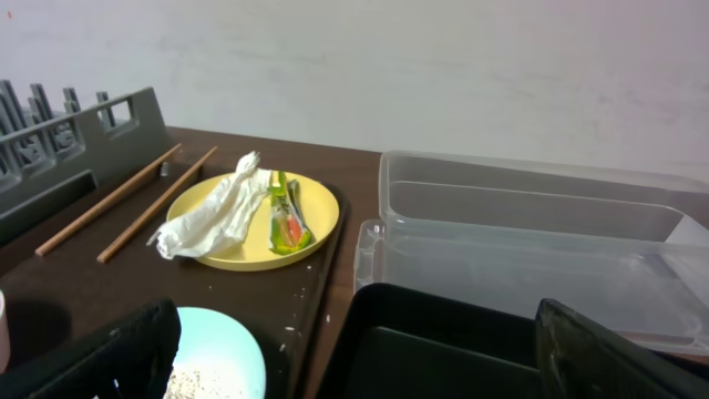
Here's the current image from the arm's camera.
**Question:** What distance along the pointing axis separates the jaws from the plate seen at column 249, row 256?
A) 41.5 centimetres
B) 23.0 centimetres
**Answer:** B

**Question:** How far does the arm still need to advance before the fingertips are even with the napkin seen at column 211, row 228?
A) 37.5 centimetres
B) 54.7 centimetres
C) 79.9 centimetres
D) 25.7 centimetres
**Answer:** D

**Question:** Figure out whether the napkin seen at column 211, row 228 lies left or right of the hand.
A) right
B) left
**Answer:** B

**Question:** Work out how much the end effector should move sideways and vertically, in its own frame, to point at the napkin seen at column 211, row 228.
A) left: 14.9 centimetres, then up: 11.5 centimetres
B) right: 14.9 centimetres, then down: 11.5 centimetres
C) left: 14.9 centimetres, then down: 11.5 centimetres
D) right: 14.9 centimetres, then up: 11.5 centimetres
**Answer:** C

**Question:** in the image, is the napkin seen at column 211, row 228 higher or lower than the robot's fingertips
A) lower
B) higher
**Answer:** B

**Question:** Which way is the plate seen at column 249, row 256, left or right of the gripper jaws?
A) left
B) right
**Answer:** A

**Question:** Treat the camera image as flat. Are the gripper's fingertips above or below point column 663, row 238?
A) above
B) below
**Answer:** B

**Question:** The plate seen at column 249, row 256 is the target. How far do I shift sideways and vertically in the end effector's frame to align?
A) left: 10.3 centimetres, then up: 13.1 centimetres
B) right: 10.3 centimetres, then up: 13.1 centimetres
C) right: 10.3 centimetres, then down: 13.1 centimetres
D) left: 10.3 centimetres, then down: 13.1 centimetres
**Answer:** D

